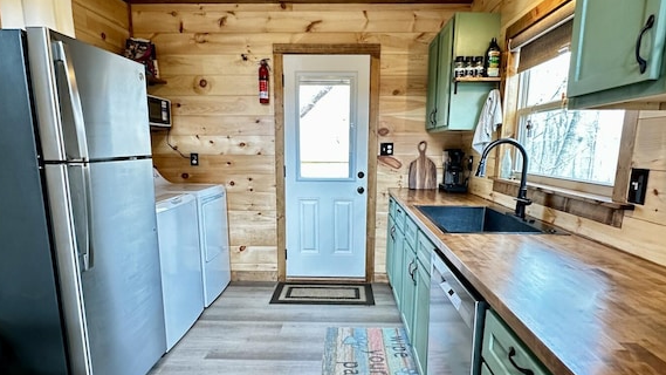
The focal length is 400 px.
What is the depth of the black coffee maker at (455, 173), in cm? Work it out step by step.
Edges: (459, 148), (451, 193)
Real size ≈ 39.6 cm
Size in pixels = √((459 - 451)² + (193 - 148)²) = 46 px
Distance = focal length × real size / size in pixels = 400 × 39.6 / 46 = 344.3 cm
